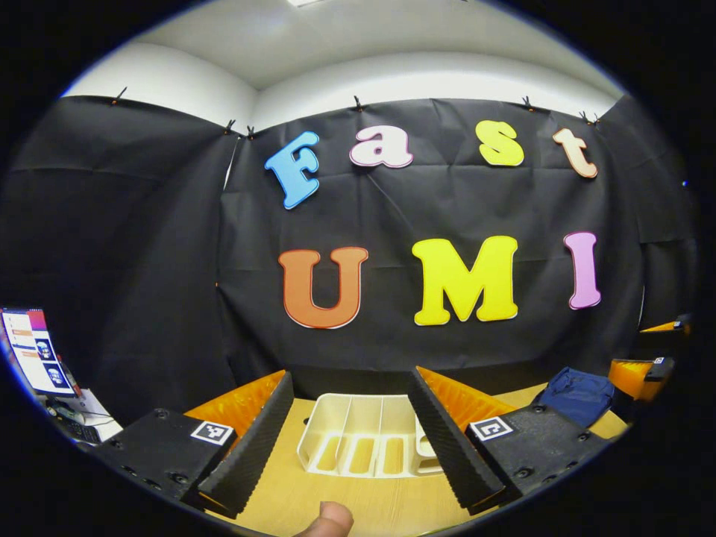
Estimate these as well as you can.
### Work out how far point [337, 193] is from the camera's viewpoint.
73.2 cm

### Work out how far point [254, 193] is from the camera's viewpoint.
79.3 cm

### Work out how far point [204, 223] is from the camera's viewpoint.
73.1 cm

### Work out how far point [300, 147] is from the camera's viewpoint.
77.7 cm

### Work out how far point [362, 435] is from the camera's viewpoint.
47.4 cm

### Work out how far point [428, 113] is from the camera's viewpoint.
67.9 cm

